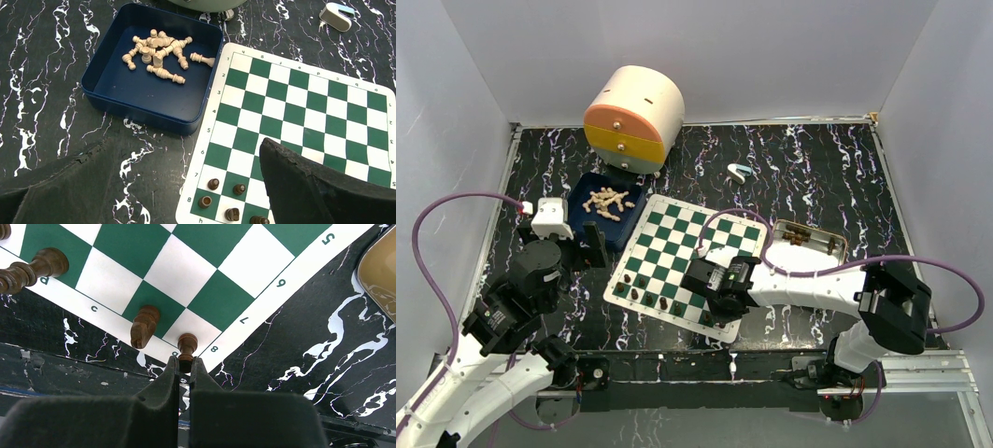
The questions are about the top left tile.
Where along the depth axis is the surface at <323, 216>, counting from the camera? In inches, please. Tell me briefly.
The surface at <323, 216> has a depth from the camera of 3.1 in.

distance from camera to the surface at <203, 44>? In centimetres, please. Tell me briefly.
Looking through the camera, the surface at <203, 44> is about 46.6 cm away.

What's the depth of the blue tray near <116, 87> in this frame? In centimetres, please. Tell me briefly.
In camera coordinates, the blue tray near <116, 87> has a depth of 41.9 cm.

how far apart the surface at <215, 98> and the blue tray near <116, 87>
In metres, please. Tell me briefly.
The distance from the surface at <215, 98> to the blue tray near <116, 87> is 0.168 m.

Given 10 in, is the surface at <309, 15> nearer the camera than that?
Nope.

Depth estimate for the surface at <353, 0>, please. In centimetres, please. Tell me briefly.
The z-distance from the camera to the surface at <353, 0> is 57.1 cm.

